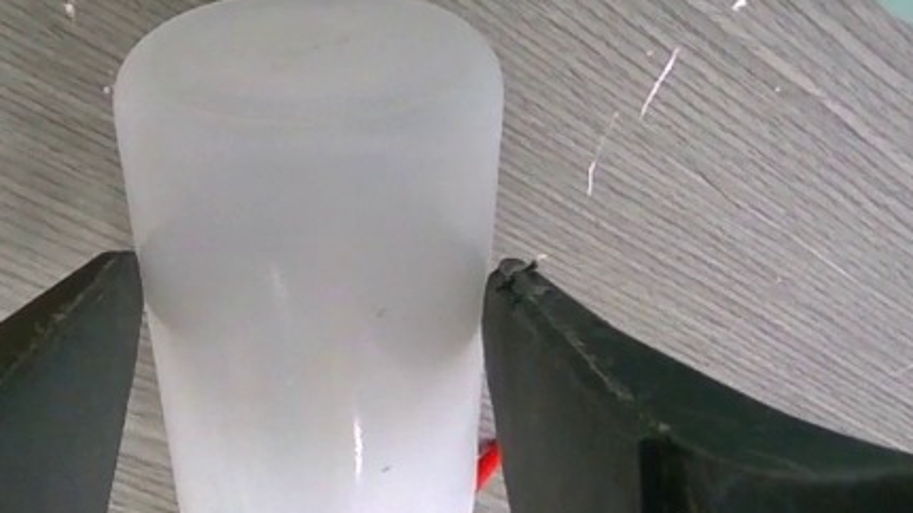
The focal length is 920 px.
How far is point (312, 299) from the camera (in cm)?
12.5
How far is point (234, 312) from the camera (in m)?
0.128
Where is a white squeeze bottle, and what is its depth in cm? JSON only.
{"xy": [306, 96], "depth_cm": 11.8}
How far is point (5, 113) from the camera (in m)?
0.170
